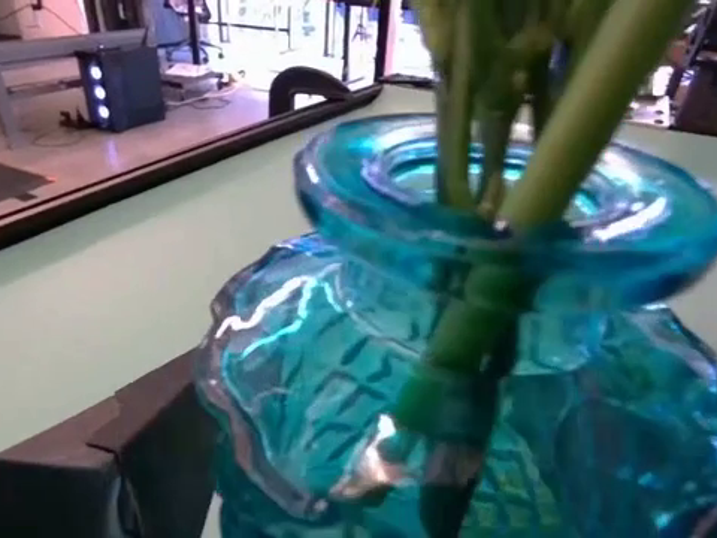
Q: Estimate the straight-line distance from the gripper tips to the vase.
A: approx. 55 mm
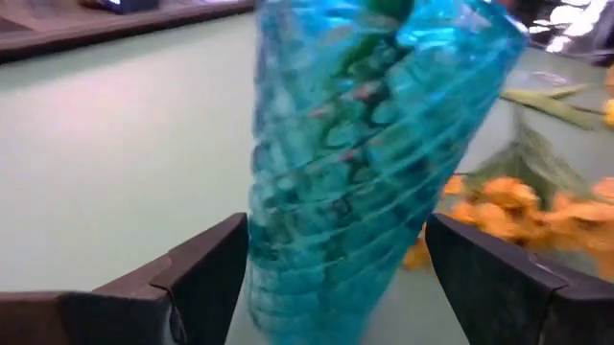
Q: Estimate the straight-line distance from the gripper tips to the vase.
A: approx. 62 mm
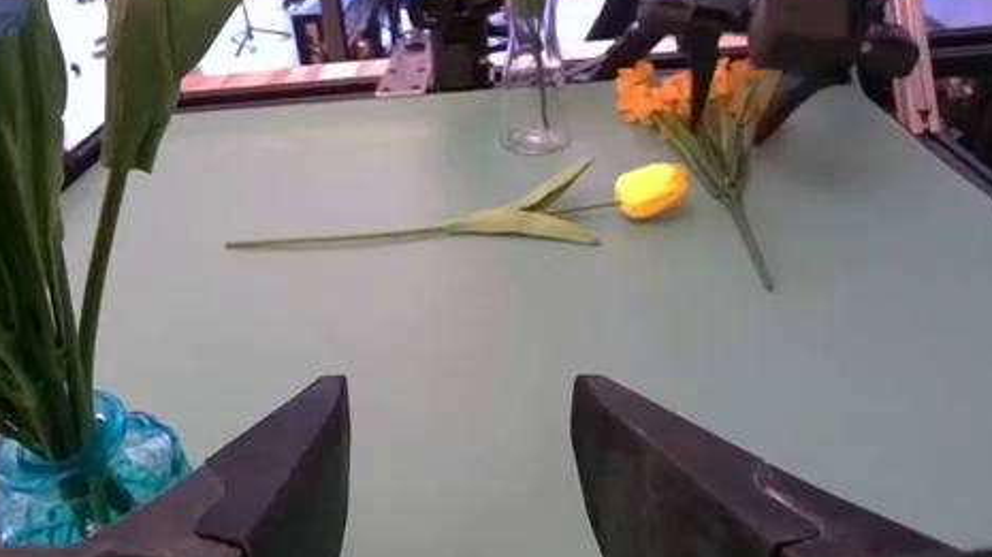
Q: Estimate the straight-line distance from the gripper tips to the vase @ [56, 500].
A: approx. 132 mm
